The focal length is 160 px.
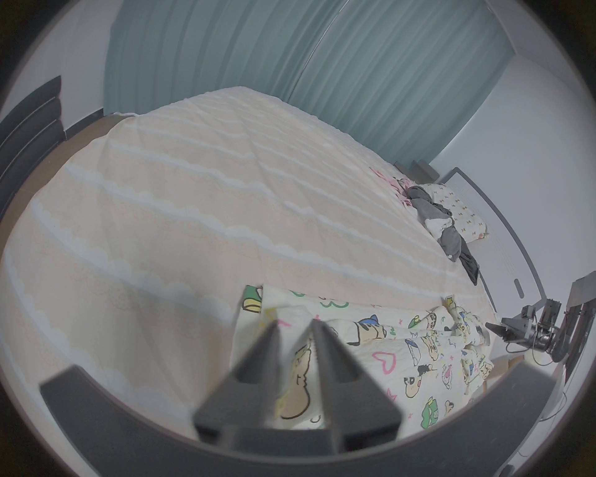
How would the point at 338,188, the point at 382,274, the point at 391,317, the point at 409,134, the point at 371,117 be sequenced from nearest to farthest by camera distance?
the point at 391,317 → the point at 382,274 → the point at 338,188 → the point at 371,117 → the point at 409,134

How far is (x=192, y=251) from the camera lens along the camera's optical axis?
0.126m

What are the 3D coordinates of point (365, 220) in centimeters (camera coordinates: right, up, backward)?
(13.3, 3.5, -29.8)

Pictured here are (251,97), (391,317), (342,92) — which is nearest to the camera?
(391,317)

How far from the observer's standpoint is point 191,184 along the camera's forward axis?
16.6 centimetres

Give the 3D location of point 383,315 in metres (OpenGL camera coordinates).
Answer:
(0.100, -0.089, -0.162)

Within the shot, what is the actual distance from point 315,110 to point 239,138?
1.144 metres

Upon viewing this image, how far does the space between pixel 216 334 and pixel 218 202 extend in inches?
5.27

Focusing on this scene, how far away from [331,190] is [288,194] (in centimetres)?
11.5

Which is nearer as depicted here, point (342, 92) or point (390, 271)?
point (390, 271)

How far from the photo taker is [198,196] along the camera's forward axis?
0.530 ft

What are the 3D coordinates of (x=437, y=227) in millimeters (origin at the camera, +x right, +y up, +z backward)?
(531, 42, -489)

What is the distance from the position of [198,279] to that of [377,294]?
0.669ft

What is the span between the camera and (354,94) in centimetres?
95.1

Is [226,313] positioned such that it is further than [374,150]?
No

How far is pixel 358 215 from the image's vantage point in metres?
0.297

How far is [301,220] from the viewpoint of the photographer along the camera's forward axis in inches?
8.20

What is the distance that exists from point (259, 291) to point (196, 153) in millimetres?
226

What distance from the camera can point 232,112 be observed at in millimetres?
366

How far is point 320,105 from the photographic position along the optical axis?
1022 mm

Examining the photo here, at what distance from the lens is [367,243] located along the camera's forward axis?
248mm

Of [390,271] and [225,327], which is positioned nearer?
[225,327]

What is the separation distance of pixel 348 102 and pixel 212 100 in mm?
1112
